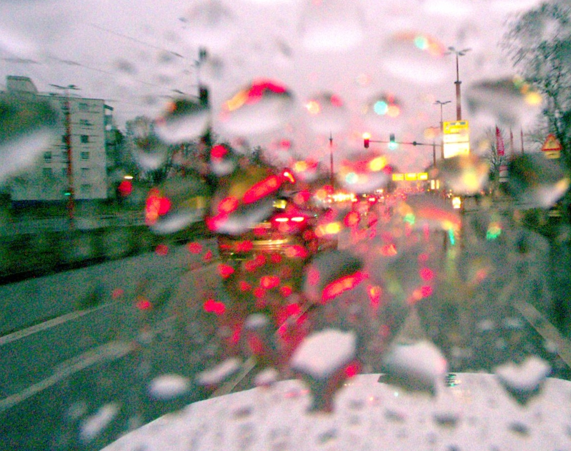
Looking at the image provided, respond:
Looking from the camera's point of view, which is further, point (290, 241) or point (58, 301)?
point (290, 241)

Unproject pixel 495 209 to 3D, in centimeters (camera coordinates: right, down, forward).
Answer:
(1640, -113, 3459)

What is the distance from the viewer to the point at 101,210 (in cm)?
8134

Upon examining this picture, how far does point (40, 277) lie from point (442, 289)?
30916 millimetres

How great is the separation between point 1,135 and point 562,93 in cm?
9158

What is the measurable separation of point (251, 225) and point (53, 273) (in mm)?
4605

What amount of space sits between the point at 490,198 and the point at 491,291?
7.11 meters

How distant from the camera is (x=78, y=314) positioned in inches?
286

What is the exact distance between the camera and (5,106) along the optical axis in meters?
90.2

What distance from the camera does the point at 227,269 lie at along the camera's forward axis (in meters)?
9.41

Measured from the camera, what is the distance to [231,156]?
363 inches

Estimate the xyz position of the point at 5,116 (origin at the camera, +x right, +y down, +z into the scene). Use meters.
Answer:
(-42.45, -17.78, 90.35)

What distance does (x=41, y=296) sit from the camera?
8.67 meters

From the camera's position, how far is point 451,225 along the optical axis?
112ft

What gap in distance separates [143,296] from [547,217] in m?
18.9

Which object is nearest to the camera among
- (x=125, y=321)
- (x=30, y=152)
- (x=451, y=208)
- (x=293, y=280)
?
(x=125, y=321)

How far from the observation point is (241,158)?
912 cm

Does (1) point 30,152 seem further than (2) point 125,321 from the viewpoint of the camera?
Yes

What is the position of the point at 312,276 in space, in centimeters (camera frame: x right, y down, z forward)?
(60, 91, 899)

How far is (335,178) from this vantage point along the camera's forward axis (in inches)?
2834

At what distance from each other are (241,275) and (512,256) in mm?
31055

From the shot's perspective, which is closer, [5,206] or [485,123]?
[485,123]

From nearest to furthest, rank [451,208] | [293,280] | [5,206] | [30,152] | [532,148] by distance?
1. [293,280]
2. [532,148]
3. [451,208]
4. [5,206]
5. [30,152]
